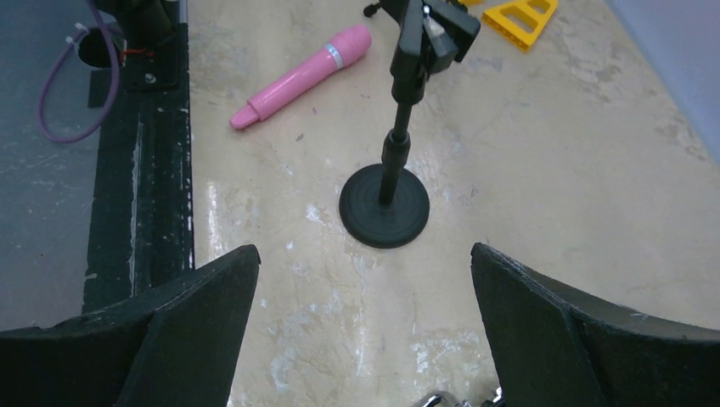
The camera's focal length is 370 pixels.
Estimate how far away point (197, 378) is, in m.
0.096
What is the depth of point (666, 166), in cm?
50.5
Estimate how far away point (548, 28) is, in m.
0.604
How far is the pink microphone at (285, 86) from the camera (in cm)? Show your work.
Physical span ≈ 23.1 cm
Opposite edges: (230, 122), (369, 33)
Span in pixels = √((369 - 230)² + (122 - 33)²) = 165 px
Depth = focal length × physical span / span in pixels = 370 × 23.1 / 165 = 51.8 cm
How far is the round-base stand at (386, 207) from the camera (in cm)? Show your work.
Physical span ≈ 10.8 cm
Opposite edges: (339, 197), (427, 216)
Span in pixels = √((427 - 339)² + (216 - 197)²) = 90 px
Depth = focal length × physical span / span in pixels = 370 × 10.8 / 90 = 44.4 cm
